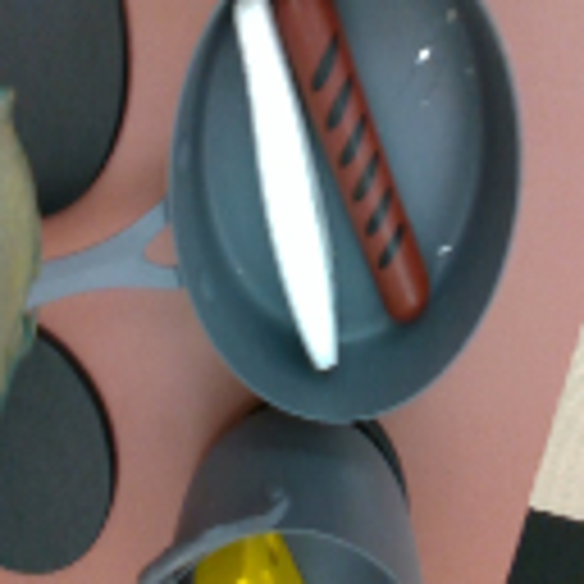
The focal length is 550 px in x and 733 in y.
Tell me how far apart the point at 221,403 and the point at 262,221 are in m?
0.074

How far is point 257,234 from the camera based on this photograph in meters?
0.231

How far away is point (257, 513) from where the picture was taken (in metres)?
0.200

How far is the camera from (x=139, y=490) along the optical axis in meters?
0.275

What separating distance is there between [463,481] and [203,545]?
0.422 feet

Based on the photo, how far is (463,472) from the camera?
25.5cm

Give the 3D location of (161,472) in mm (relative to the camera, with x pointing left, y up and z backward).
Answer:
(63, -64, -272)

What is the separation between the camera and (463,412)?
0.810ft

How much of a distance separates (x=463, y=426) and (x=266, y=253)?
105mm

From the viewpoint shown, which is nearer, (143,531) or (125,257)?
(125,257)

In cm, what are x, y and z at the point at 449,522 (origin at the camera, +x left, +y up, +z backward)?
(-7.5, -8.0, -26.5)

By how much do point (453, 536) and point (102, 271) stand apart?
0.606 feet

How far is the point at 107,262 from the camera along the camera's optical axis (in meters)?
0.205

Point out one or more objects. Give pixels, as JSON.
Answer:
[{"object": "white fish", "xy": [294, 193]}, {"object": "cheese", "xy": [230, 563]}, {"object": "grey pan", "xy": [444, 139]}, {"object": "grey pot", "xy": [307, 504]}, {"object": "brown sausage", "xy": [362, 157]}]

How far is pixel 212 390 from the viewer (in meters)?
0.262

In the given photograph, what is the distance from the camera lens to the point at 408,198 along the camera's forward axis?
8.96 inches
